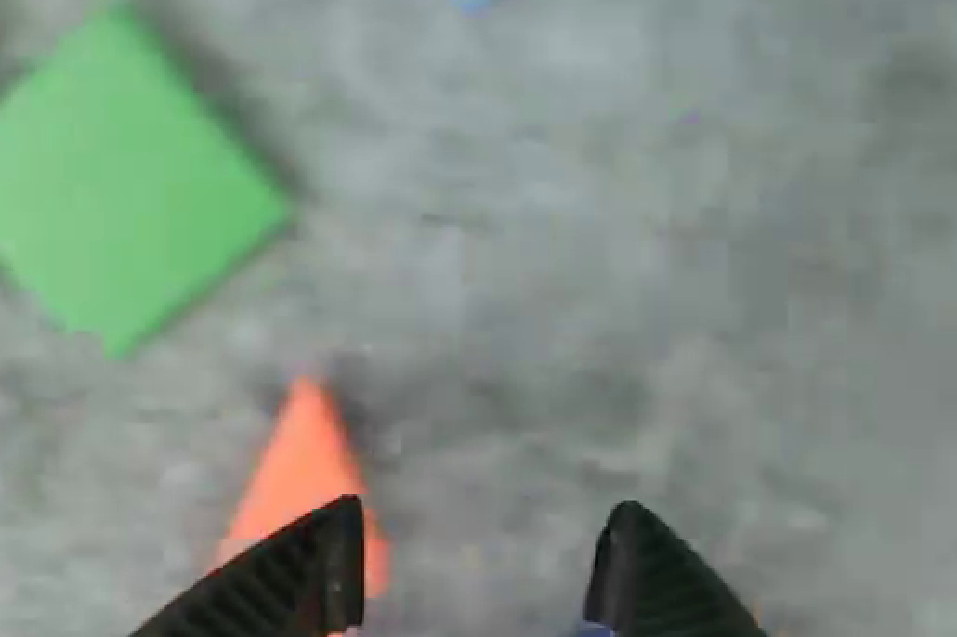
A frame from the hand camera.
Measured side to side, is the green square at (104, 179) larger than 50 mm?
nope
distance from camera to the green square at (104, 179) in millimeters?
115
